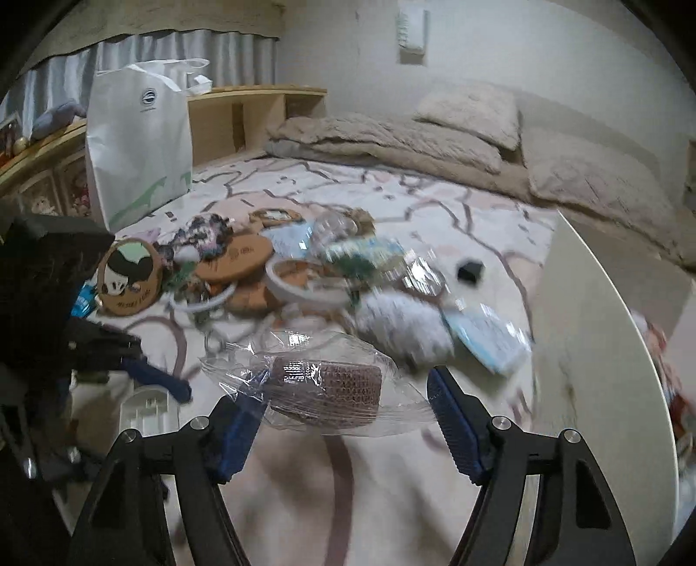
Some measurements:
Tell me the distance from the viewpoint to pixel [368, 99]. 1030 mm
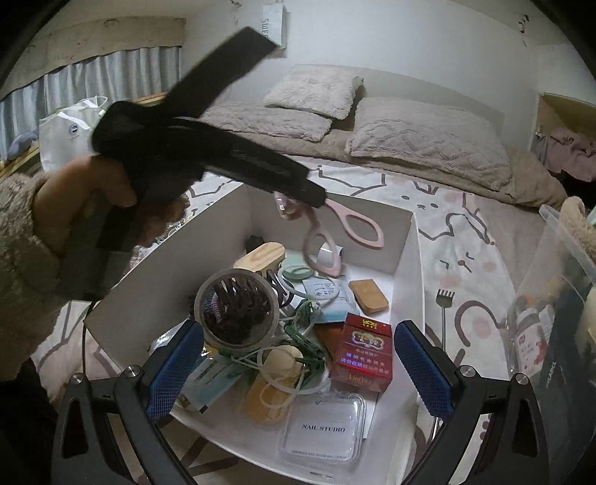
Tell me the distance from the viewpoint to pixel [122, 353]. 171 mm
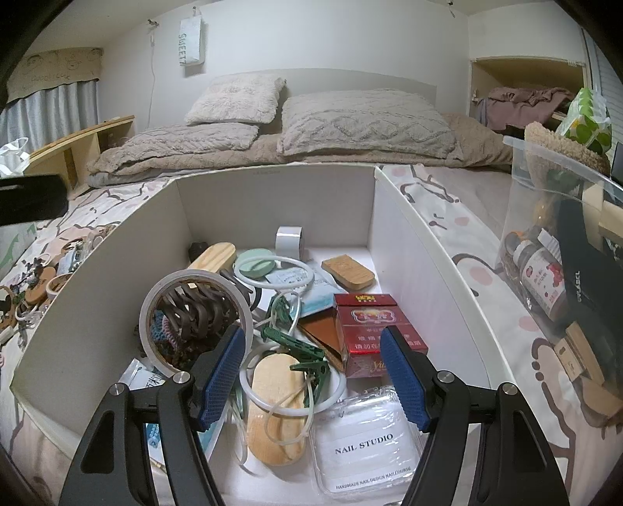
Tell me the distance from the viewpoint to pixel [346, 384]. 158 mm
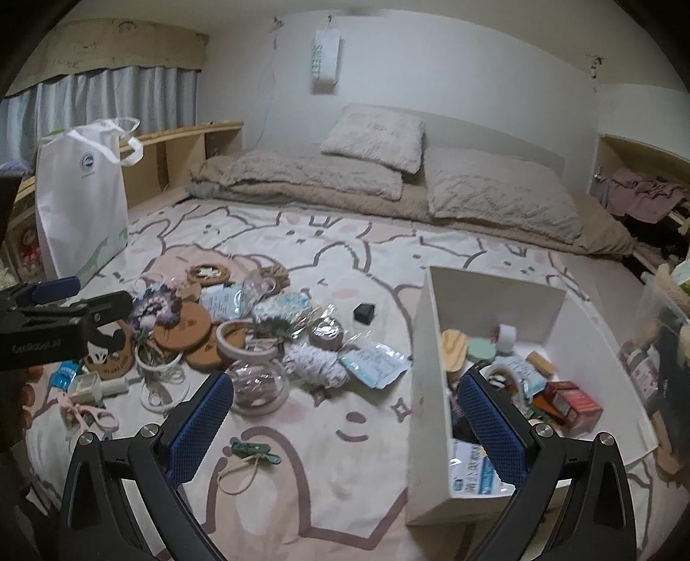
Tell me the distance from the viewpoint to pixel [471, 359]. 357 mm
